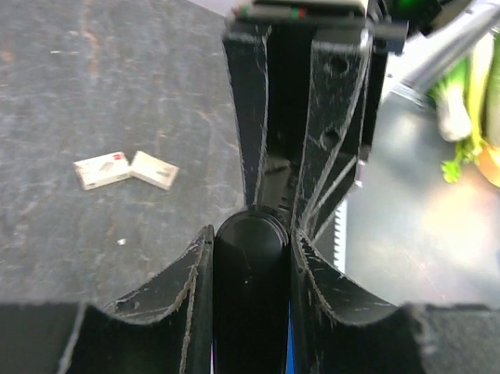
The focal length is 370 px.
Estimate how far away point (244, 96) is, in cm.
16.8
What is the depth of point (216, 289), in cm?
12.3
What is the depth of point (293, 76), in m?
0.171
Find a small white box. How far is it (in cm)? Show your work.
Location: (101, 170)
Opposite edges: (98, 156), (106, 184)
Size in the image = √((106 - 98)² + (184 - 156)²) = 29 px
Physical size ≈ 3.4 cm
Depth = focal length · physical size / size in the image = 370 · 3.4 / 29 = 43.4 cm
